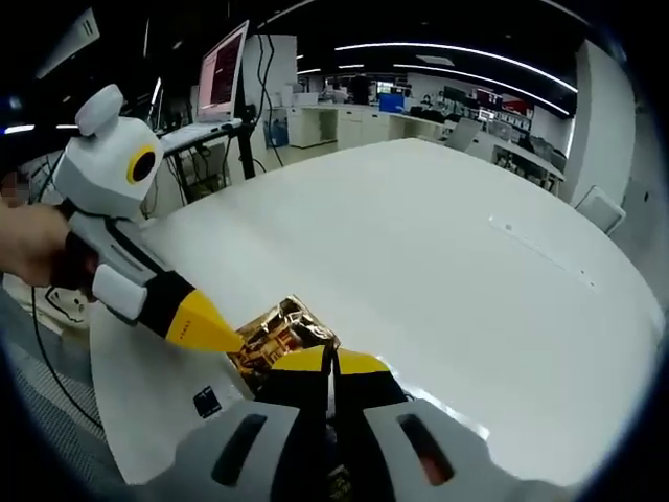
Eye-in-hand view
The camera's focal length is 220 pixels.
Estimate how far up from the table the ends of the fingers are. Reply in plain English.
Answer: The fingertips are 4.1 centimeters off the table.
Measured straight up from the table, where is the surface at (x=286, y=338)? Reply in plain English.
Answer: The surface at (x=286, y=338) is 4.0 centimeters above the table.
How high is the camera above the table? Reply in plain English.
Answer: The camera is 16.5 centimeters above the table.
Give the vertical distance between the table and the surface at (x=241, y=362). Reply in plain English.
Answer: Measured up from the table, the surface at (x=241, y=362) is at 3.3 centimeters.
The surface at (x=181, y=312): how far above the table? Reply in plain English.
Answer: Relative to the table, the height of the surface at (x=181, y=312) is 8.1 centimeters.
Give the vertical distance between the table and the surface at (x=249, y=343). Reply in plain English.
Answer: Measured up from the table, the surface at (x=249, y=343) is at 3.8 centimeters.
